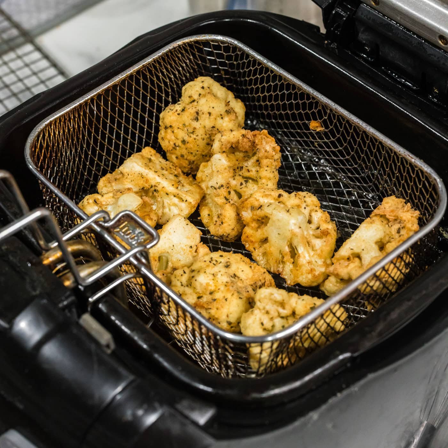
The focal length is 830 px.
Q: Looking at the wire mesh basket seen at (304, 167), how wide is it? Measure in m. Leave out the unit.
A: 0.208
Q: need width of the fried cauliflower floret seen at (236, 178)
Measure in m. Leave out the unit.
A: 0.038
